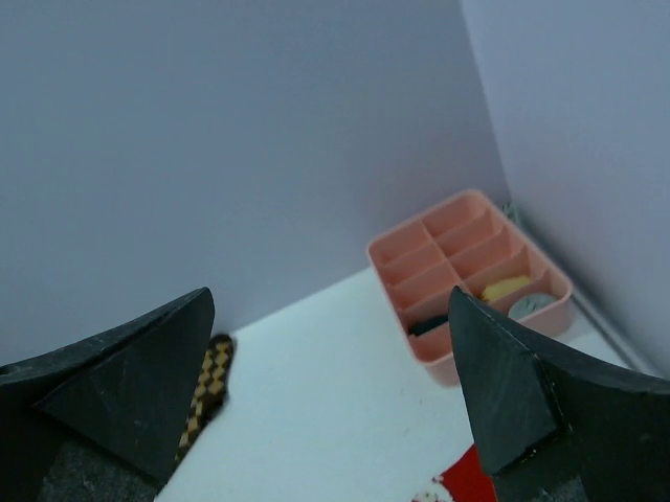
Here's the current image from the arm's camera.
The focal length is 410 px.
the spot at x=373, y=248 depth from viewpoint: 30.9 inches
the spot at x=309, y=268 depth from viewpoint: 33.1 inches
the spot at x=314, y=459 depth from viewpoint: 24.3 inches
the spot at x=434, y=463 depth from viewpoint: 21.2 inches
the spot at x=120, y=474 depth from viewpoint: 3.5 inches
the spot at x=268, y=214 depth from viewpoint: 29.3 inches
